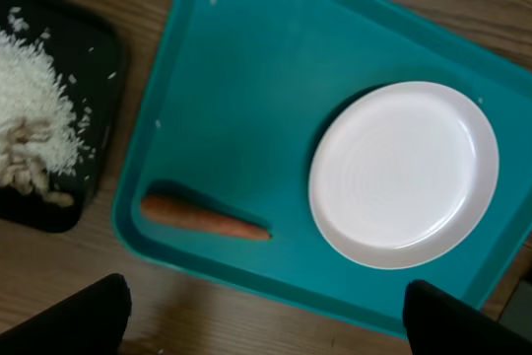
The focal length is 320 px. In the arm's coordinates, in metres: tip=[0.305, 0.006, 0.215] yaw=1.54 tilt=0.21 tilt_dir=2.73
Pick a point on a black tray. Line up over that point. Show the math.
Black tray: pixel (82, 31)
Spot straight below the gripper: (248, 154)
Offset right in the image ≈ -0.140 m
Offset up in the image ≈ 0.107 m
Image right, in the arm's axes = (cos(yaw), sin(yaw)) = (cos(1.54), sin(1.54)) = (0.031, 1.000)
Image up, in the arm's axes = (-sin(yaw), cos(yaw)) = (-1.000, 0.031)
Move = offset right × image right + offset up × image up = -0.140 × (0.031, 1.000) + 0.107 × (-1.000, 0.031) = (-0.111, -0.137) m
Goal = tip + move = (0.305, 0.006) + (-0.111, -0.137) = (0.194, -0.131) m
Distance to move = √((-0.111)² + (-0.137)²) = 0.176 m
Lined up already (within 0.02 m)? 0.176 ≥ 0.02, so no
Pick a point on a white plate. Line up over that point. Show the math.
White plate: pixel (406, 167)
Spot straight below the gripper: (248, 154)
Offset right in the image ≈ 0.156 m
Offset up in the image ≈ -0.012 m
Image right, in the arm's axes = (cos(yaw), sin(yaw)) = (cos(1.54), sin(1.54)) = (0.031, 1.000)
Image up, in the arm's axes = (-sin(yaw), cos(yaw)) = (-1.000, 0.031)
Move = offset right × image right + offset up × image up = 0.156 × (0.031, 1.000) + (-0.012) × (-1.000, 0.031) = (0.017, 0.156) m
Goal = tip + move = (0.305, 0.006) + (0.017, 0.156) = (0.322, 0.162) m
Distance to move = √(0.017² + 0.156²) = 0.157 m
Lined up already (within 0.02 m)? 0.157 ≥ 0.02, so no
